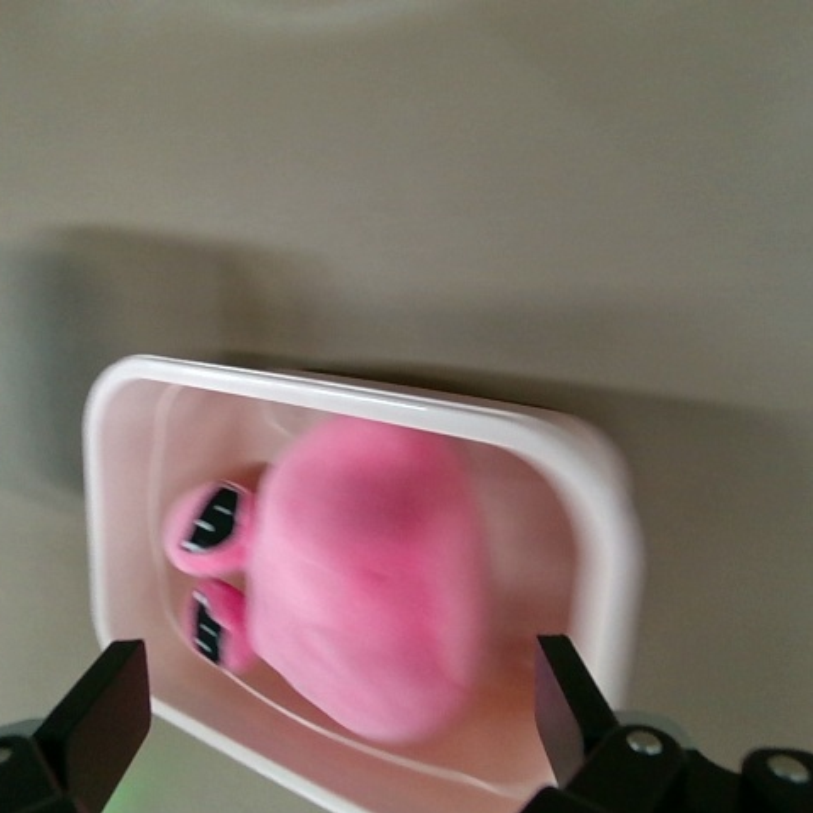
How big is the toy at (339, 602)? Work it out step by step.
Physical span ≈ 16.7 cm
Edge pixels: (299, 440), (374, 738)
Span in the image = √((374 - 299)² + (738 - 440)²) = 307 px
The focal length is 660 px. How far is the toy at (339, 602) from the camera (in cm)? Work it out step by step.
Distance = focal length · physical span / span in the image = 660 · 16.7 / 307 = 35.9 cm
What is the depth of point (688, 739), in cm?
39.0
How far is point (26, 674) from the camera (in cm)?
76.0
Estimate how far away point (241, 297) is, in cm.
50.6
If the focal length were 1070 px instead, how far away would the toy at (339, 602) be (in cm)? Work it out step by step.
Distance = focal length · physical span / span in the image = 1070 · 16.7 / 307 = 58.2 cm
